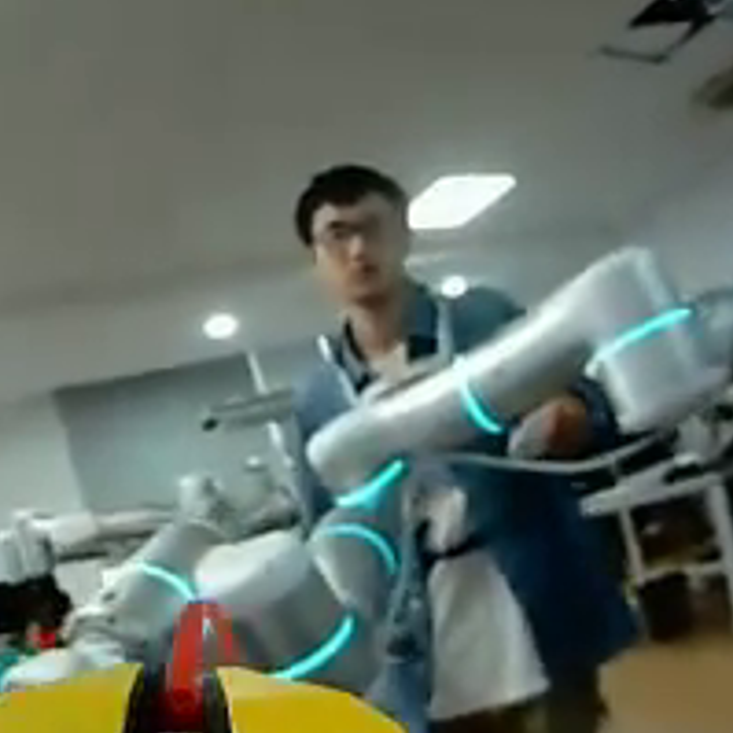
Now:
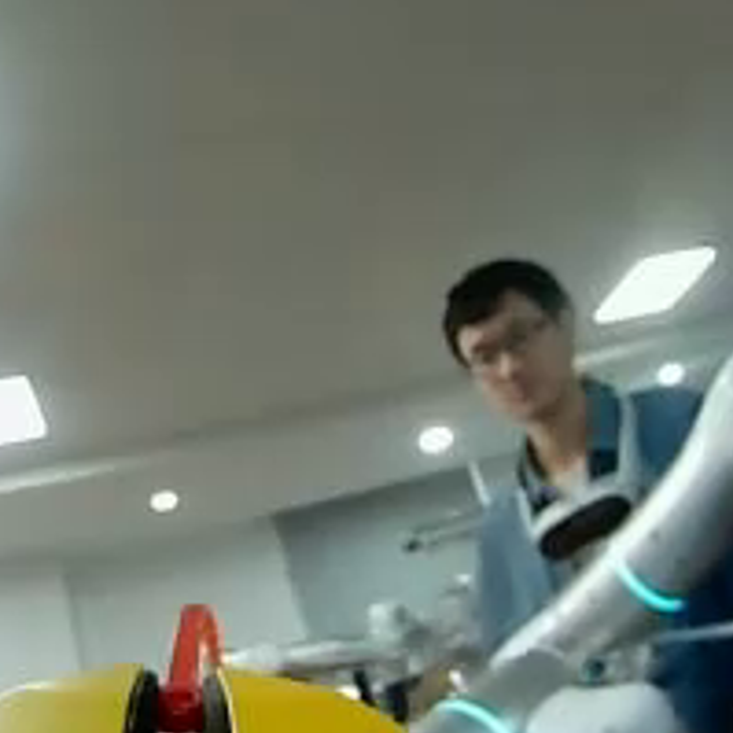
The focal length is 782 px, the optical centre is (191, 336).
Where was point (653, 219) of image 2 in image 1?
[461, 143]
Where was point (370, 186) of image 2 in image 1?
[200, 80]
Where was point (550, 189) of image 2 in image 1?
[369, 103]
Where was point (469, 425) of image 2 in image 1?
[250, 316]
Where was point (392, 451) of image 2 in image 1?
[179, 334]
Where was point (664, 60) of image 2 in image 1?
[502, 3]
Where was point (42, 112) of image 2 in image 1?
out of view
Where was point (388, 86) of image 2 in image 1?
out of view
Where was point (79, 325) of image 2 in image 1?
out of view
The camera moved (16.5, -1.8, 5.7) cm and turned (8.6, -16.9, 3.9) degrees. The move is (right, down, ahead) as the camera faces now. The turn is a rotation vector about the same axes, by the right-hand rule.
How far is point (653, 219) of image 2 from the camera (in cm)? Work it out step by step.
Same point in image 1: (461, 143)
Lens distortion: too large to triangulate
Depth by eye ≈ 337.1 cm
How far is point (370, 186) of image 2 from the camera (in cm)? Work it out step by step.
Same point in image 1: (200, 80)
Lens distortion: too large to triangulate
Depth by eye ≈ 263.3 cm
